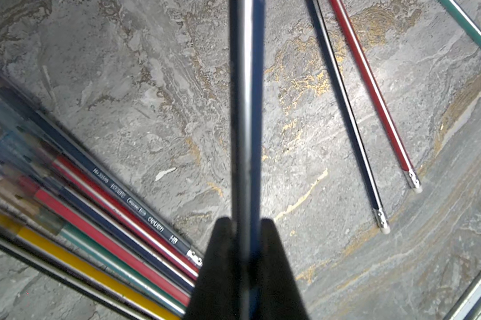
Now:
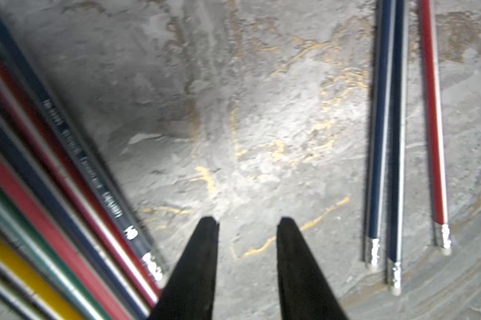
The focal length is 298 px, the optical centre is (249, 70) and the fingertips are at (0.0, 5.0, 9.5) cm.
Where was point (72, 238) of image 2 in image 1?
[136, 253]
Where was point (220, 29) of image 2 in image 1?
[194, 84]
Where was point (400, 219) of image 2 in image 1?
[371, 176]
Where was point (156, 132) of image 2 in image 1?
[171, 167]
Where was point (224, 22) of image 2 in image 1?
[195, 78]
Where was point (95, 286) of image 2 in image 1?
[160, 281]
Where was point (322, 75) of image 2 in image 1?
[277, 90]
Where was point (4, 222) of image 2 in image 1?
[92, 255]
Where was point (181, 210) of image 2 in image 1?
[205, 215]
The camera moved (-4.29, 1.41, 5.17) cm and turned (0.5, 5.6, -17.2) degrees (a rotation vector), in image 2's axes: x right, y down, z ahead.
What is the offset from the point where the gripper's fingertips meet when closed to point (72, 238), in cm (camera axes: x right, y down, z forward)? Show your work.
In image 1: (136, 253)
Lens distortion: small, but non-square pixels can throw off triangulation
Depth ≈ 13.7 cm
Right of the camera ≈ -8.2 cm
Down from the camera ≈ 7.3 cm
From the fingertips = (right, down, depth) - fingertips = (-8.2, 7.3, 13.7) - (0.0, 5.0, 9.5) = (-8.2, 2.3, 4.2) cm
Is that point where the fingertips would close? no
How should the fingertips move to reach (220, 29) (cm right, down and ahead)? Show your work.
In image 1: (194, 84)
Lens distortion: small
Corrected for the turn = (194, 84) rotated by (-0.5, -5.6, 17.2) degrees = (162, 65)
Parallax in x = 162 - 220 = -58 px
Pixels from centre = 162 - 249 = -87 px
Depth = (focal length * move right - pixels from centre * move ahead) / parallax = (298 * (-4.29) - (-87) * 5.17) / (-58) = (-1278.42 - (-449.79)) / (-58) = -828.63 / (-58) = 14.3 cm
Right of the camera ≈ -1.4 cm
Down from the camera ≈ -1.8 cm
From the fingertips = (right, down, depth) - fingertips = (-1.4, -1.8, 14.3) - (0.0, 5.0, 9.5) = (-1.4, -6.8, 4.8) cm
Is that point where the fingertips would close? no
